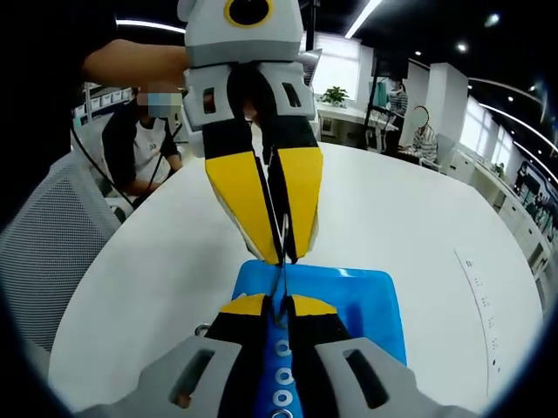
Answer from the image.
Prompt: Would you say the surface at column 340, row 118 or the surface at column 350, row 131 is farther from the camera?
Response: The surface at column 350, row 131

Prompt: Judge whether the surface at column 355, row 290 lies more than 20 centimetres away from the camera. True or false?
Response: False

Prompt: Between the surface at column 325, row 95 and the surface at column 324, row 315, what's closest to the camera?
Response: The surface at column 324, row 315

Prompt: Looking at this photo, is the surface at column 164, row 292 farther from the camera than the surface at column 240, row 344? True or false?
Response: True

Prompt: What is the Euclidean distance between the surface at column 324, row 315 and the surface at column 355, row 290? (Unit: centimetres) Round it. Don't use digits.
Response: Eight centimetres

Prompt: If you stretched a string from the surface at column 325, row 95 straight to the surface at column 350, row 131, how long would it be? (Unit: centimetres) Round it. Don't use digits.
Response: Seventy-eight centimetres

